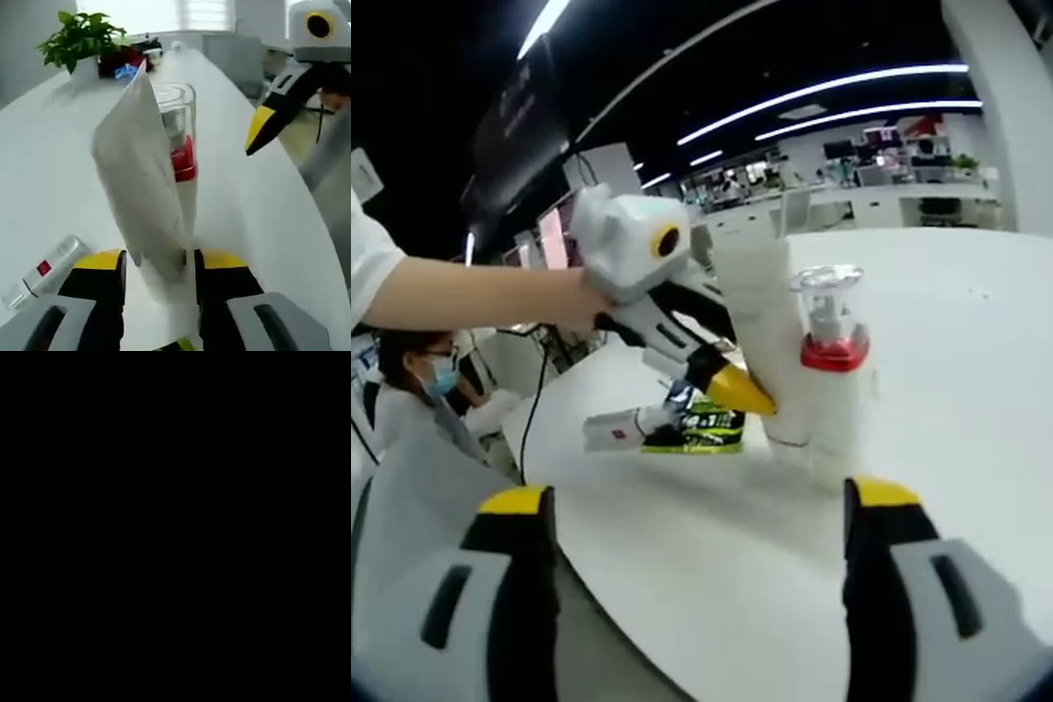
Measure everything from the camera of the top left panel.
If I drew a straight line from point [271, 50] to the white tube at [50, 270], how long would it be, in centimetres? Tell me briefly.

Straight-line distance, point [271, 50] to the white tube at [50, 270]: 251.9 cm.

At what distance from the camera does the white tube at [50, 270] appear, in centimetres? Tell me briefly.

The white tube at [50, 270] sits 15.4 cm from the camera.

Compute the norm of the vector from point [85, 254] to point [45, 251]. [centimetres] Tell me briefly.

Taking depth into account, point [85, 254] and point [45, 251] are 6.5 cm apart.

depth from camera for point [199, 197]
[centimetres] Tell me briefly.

Looking through the camera, point [199, 197] is about 26.3 cm away.

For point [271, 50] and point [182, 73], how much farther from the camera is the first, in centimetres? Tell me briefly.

Relative to point [182, 73], point [271, 50] is further back by 98.7 cm.

